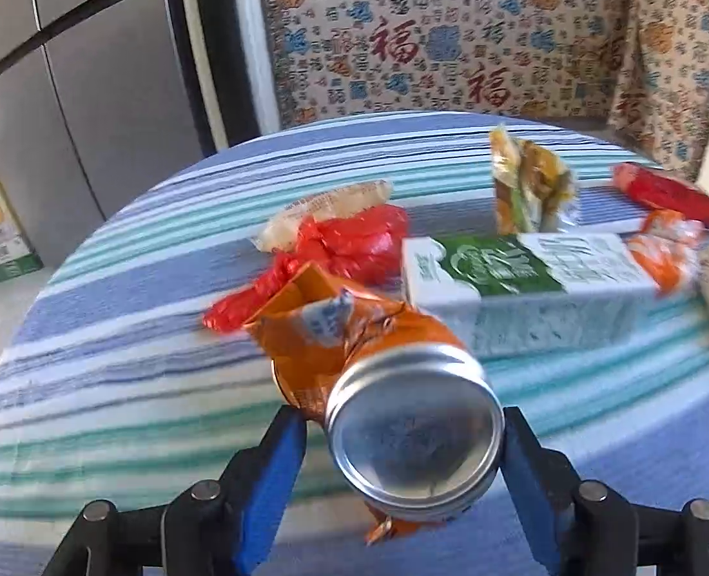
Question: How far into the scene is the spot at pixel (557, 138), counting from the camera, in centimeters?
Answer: It's 36.4 centimeters away.

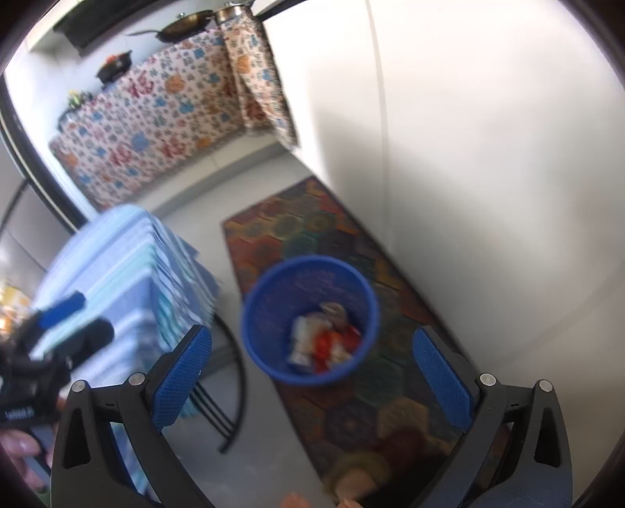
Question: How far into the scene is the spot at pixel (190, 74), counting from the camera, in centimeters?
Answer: It's 69.5 centimeters away.

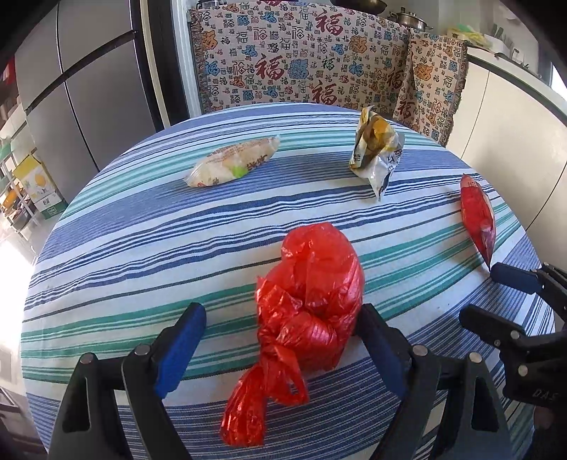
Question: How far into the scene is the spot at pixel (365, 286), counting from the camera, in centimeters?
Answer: It's 12.8 centimeters away.

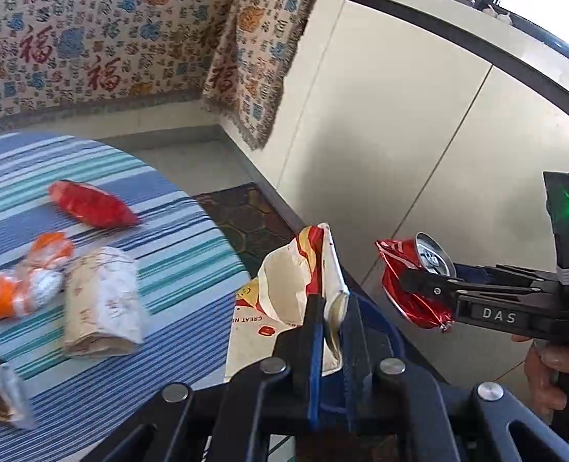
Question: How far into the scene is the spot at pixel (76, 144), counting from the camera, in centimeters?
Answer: It's 37.8 centimeters away.

